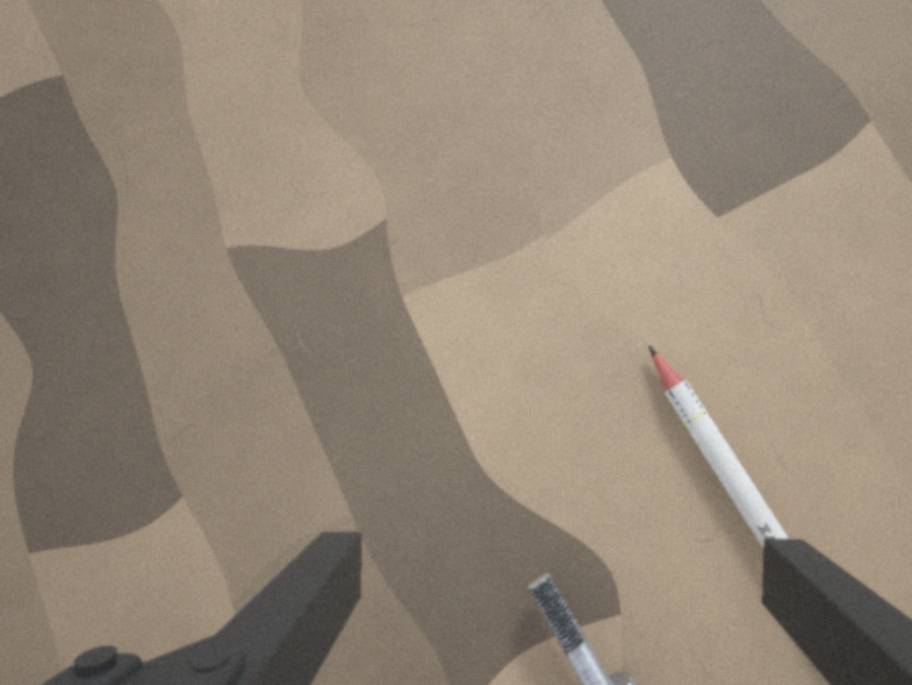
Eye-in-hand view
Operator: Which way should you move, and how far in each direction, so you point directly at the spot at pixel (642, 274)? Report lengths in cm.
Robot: For a straight-on approach to the spot at pixel (642, 274), shift the end effector 3.3 cm to the right and 7.0 cm up.
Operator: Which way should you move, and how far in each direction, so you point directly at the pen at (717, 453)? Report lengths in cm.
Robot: For a straight-on approach to the pen at (717, 453), shift the end effector 5.1 cm to the right and 1.4 cm up.
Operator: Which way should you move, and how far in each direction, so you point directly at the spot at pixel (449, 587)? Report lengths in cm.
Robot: For a straight-on approach to the spot at pixel (449, 587), shift the end effector 3.2 cm to the left and 3.1 cm down.
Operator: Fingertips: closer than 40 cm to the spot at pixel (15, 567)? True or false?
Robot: True.
